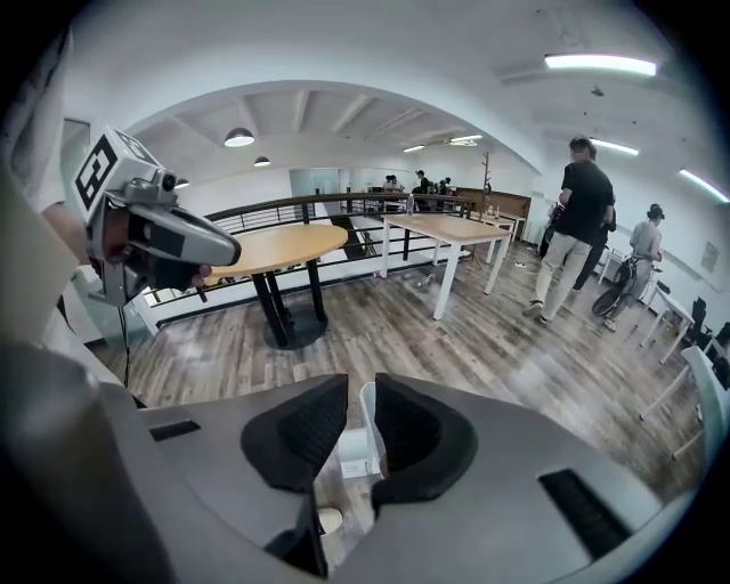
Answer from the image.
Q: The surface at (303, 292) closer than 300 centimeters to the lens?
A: Yes.
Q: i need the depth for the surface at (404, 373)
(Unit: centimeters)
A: 103.9 centimeters.
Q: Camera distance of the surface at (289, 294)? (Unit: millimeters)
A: 1868 millimeters.
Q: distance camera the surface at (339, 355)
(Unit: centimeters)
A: 117.7 centimeters.
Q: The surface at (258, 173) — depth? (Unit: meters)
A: 4.984 meters.
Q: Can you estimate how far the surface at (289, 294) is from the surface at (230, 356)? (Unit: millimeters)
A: 911 millimeters.
